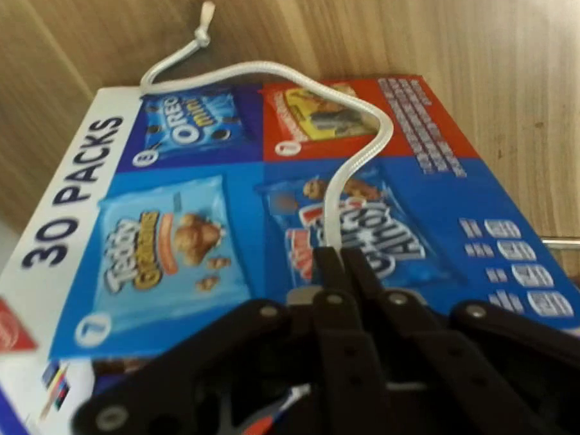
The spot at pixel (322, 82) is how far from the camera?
About 0.336m.

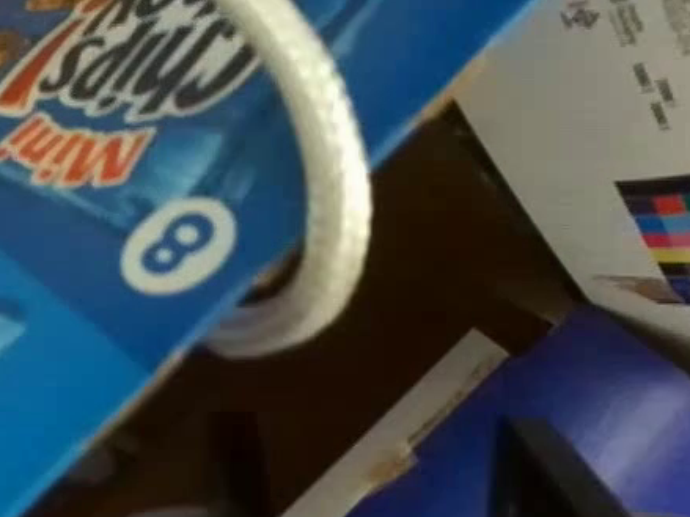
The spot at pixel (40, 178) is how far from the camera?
About 0.157m.

